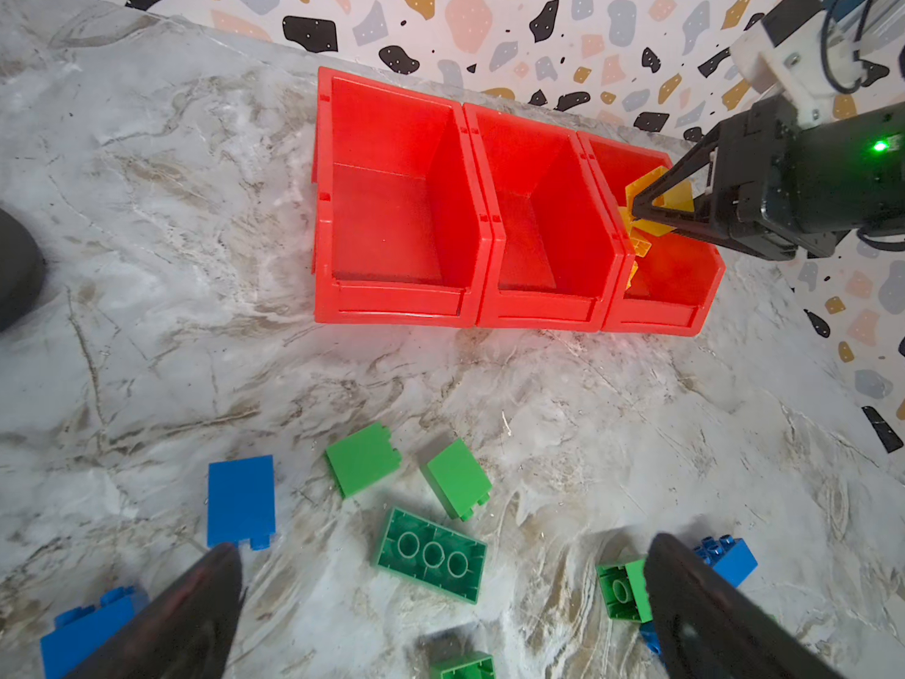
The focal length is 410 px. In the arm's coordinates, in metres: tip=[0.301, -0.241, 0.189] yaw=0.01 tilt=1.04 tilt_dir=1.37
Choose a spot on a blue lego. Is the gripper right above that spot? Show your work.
Blue lego: at (239, 517)
Going straight down, the gripper lands at: (334, 586)
Error right in the picture: about -0.056 m
Error up in the picture: about 0.028 m
Picture right, in the arm's axes = (cos(yaw), sin(yaw)) = (cos(0.01), sin(0.01)) = (1.000, 0.010)
Picture up, in the arm's axes = (-sin(yaw), cos(yaw)) = (-0.010, 1.000)
Move = error right * picture right + error up * picture up = -0.056 * (1.000, 0.010) + 0.028 * (-0.010, 1.000) = (-0.056, 0.027) m
New position = tip + move = (0.301, -0.241) + (-0.056, 0.027) = (0.245, -0.214) m
Length of the move = sqrt((-0.056)^2 + 0.027^2) = 0.062 m
Lined up (within 0.02 m)? 0.062 >= 0.02, so no
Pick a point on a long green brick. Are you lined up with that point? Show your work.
Long green brick: at (427, 552)
Going straight down, the gripper lands at: (334, 586)
Error right in the picture: about 0.051 m
Error up in the picture: about 0.016 m
Picture right, in the arm's axes = (cos(yaw), sin(yaw)) = (cos(0.01), sin(0.01)) = (1.000, 0.010)
Picture up, in the arm's axes = (-sin(yaw), cos(yaw)) = (-0.010, 1.000)
Move = error right * picture right + error up * picture up = 0.051 * (1.000, 0.010) + 0.016 * (-0.010, 1.000) = (0.051, 0.017) m
New position = tip + move = (0.301, -0.241) + (0.051, 0.017) = (0.352, -0.224) m
Length of the move = sqrt(0.051^2 + 0.017^2) = 0.054 m
Lined up (within 0.02 m)? 0.054 >= 0.02, so no
